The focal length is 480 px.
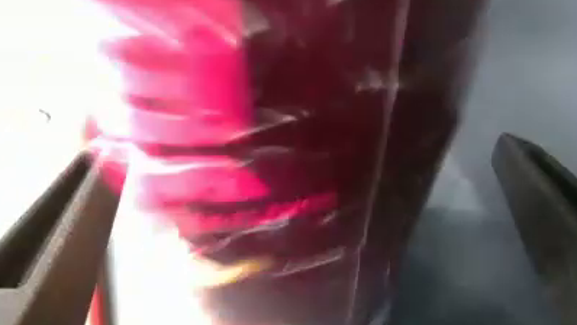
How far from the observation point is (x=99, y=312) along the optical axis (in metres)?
0.170

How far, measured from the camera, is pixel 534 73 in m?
0.238

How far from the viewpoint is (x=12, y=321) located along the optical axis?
69 mm

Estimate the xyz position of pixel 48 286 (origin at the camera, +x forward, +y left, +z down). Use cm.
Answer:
(7.9, 4.0, 2.1)

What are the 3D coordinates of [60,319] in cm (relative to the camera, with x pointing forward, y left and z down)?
(8.3, 4.1, 2.8)

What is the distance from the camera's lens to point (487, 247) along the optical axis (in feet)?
0.584

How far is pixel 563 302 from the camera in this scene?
9.5 centimetres

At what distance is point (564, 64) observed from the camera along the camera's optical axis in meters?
0.240

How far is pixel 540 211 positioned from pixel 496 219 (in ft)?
0.285

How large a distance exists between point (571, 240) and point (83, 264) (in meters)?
0.096

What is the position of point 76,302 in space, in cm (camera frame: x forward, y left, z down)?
(9.0, 4.1, 2.7)

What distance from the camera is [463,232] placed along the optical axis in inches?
7.18

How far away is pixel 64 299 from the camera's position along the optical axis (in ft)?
0.279

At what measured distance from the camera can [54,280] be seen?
81 mm

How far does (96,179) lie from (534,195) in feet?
0.313
